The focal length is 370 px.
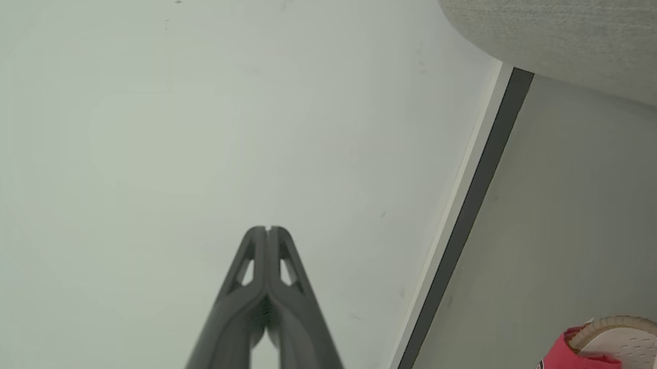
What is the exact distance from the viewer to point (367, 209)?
741mm

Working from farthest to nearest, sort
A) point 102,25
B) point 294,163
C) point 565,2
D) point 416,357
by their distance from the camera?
point 416,357 > point 294,163 > point 102,25 > point 565,2

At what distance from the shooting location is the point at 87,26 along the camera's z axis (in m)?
0.505

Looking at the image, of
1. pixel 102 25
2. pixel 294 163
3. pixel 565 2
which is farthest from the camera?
pixel 294 163

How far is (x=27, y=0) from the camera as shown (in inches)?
18.55

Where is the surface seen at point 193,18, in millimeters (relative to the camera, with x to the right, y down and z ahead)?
(-200, -248, 535)

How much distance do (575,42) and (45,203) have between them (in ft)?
2.489

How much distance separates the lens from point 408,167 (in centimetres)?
72.0

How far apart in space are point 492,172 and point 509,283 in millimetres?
212

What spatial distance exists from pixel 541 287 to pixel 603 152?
227 millimetres

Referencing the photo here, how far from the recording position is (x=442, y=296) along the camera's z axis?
87.9 cm

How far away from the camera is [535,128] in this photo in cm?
67.8

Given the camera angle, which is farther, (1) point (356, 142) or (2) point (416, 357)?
(2) point (416, 357)

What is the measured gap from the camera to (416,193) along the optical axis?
0.750 metres

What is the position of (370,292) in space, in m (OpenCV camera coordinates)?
(0.094, 0.246, 0.840)

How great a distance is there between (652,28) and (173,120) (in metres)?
0.573

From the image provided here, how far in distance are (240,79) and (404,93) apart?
10.93 inches

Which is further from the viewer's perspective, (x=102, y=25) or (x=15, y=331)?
(x=15, y=331)

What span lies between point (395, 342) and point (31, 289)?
0.854m

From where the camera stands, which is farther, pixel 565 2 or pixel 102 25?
pixel 102 25

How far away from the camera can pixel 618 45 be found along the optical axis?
8.38 inches

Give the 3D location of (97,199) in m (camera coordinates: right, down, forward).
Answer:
(-0.422, 0.024, 0.613)

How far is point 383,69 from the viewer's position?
63.1 centimetres
